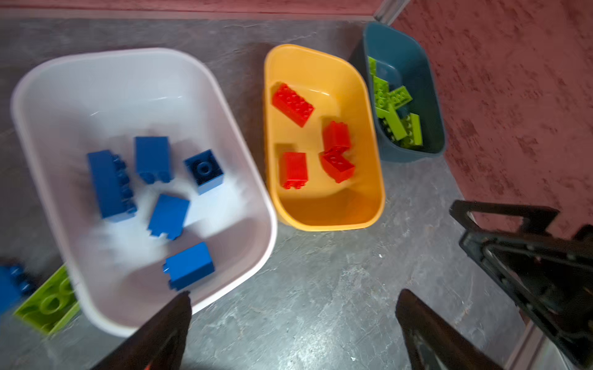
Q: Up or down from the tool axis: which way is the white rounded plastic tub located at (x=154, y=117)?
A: up
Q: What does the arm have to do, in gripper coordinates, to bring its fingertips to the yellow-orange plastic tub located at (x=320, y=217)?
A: right 43 millimeters, down 95 millimeters and forward 195 millimeters
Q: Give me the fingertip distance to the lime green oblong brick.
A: 232 millimeters
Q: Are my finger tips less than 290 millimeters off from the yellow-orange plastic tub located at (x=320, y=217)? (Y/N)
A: Y
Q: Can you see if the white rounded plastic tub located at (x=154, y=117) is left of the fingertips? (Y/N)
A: Y
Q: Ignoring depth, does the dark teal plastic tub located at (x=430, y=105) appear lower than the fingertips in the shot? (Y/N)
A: N
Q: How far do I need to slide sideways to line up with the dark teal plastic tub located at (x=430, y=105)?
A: right 269 millimeters
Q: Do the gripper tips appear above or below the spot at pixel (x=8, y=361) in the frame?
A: above
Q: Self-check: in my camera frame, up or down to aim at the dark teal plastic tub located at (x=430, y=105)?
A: up
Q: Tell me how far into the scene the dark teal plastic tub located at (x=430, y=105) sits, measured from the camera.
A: 403 millimeters
